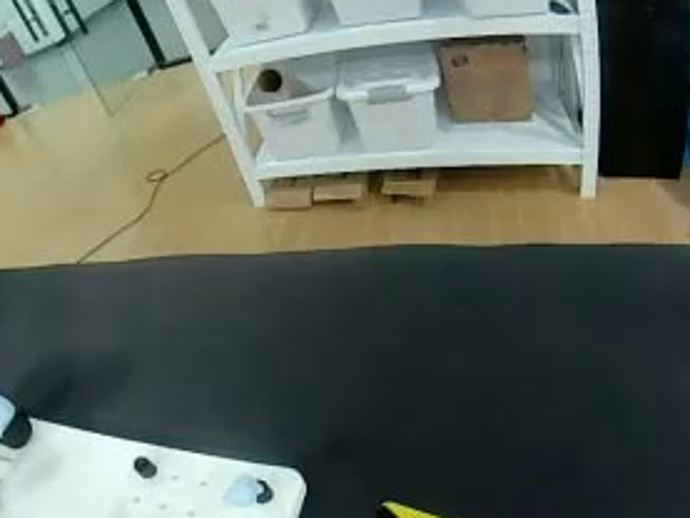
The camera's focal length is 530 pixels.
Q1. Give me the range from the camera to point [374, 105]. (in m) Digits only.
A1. 1.53

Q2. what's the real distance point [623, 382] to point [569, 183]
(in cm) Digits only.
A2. 149

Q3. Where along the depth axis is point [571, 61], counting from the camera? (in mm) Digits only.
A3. 1634

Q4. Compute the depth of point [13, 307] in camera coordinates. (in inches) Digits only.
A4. 18

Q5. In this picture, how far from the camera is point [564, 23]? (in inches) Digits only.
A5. 48

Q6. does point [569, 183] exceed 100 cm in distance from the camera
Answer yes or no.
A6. Yes.

